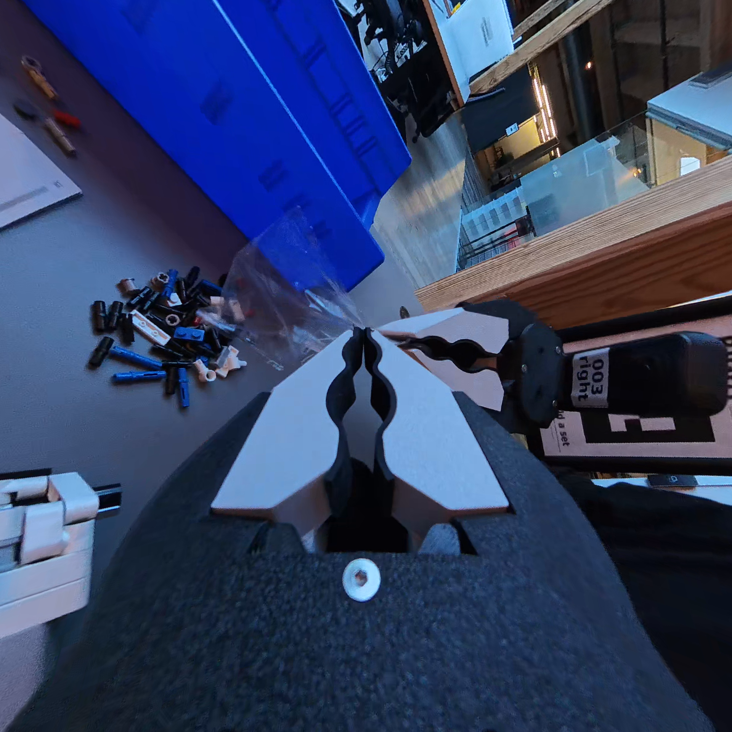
distance camera to the blue bin at 222,119 ... 7 inches
the spot at pixel 326,19 or the tabletop at 79,416 in front ... the tabletop at 79,416
camera-to-spot at pixel 10,45 distance ... 6 inches
the spot at pixel 543,226 z distance from camera ... 144 inches
sensor-to-spot at pixel 53,201 distance ... 6 inches
estimated 3D distance, the blue bin at 222,119 to the tabletop at 79,416 ... 7 inches
the spot at pixel 623,183 range from camera ... 136 inches
